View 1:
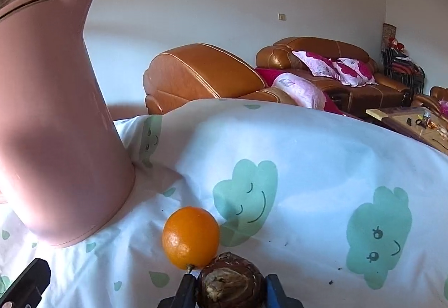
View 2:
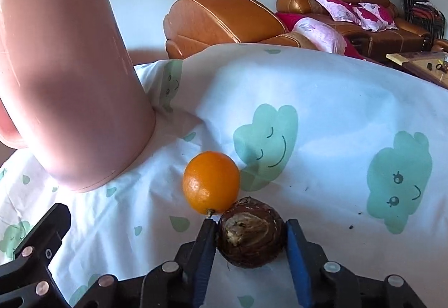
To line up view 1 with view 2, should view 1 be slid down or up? up
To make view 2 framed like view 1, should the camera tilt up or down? up
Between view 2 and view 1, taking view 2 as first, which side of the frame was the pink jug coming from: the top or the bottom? the top
